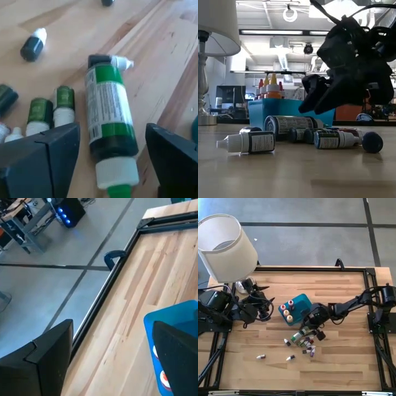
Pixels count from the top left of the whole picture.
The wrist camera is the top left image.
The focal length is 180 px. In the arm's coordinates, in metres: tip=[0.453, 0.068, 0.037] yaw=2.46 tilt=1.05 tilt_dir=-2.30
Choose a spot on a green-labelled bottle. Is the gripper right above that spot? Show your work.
Green-labelled bottle: at (109, 118)
Where the gripper would land: (113, 136)
Gap right in the image ≈ -0.003 m
Gap up in the image ≈ 0.015 m
Image right, in the arm's axes = (cos(yaw), sin(yaw)) = (cos(2.46), sin(2.46)) = (-0.777, 0.630)
Image up, in the arm's axes = (-sin(yaw), cos(yaw)) = (-0.630, -0.777)
Move = gap right × image right + gap up × image up = -0.003 × (-0.777, 0.630) + 0.015 × (-0.630, -0.777) = (-0.007, -0.014) m
New position = tip + move = (0.453, 0.068) + (-0.007, -0.014) = (0.446, 0.054) m
Length of the move = √((-0.007)² + (-0.014)²) = 0.016 m
Lined up (within 0.02 m)? 0.016 < 0.02, so yes
